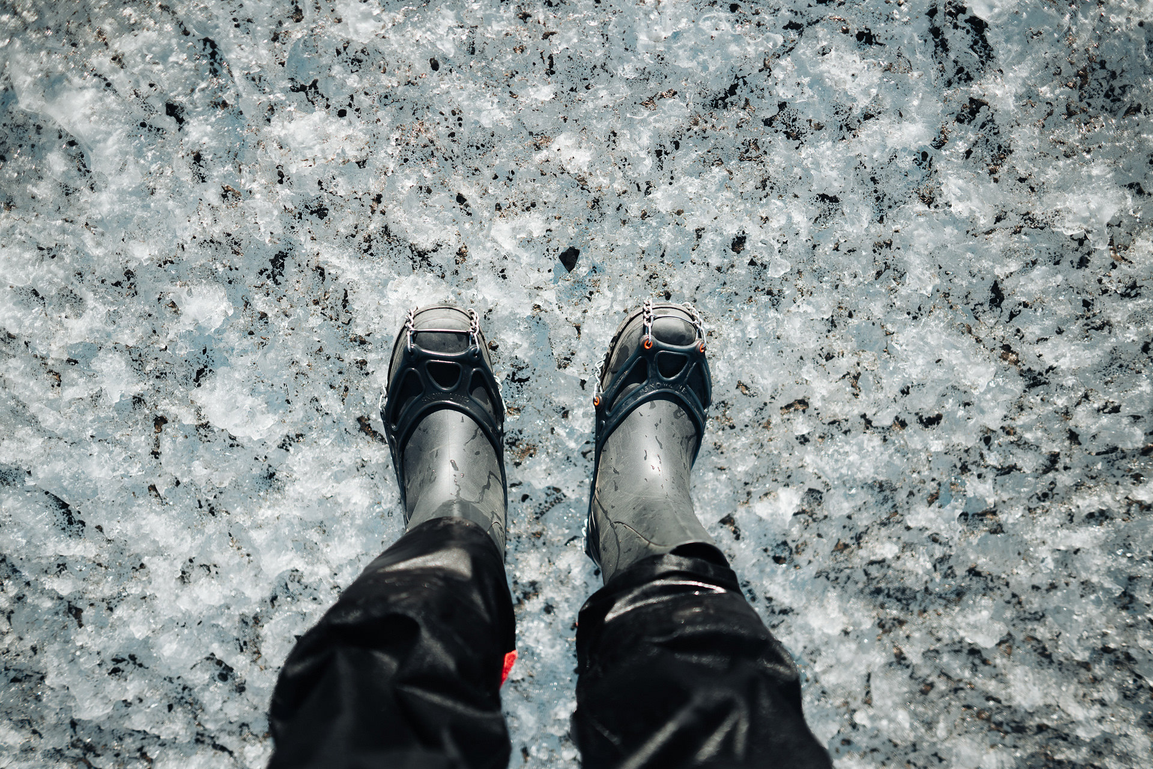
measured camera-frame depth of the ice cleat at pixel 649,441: 66.5 centimetres
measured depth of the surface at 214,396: 68.9 centimetres
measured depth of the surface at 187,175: 70.6 centimetres
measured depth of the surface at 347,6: 71.4 centimetres
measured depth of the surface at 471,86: 71.3 centimetres
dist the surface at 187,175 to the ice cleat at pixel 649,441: 53.7 centimetres
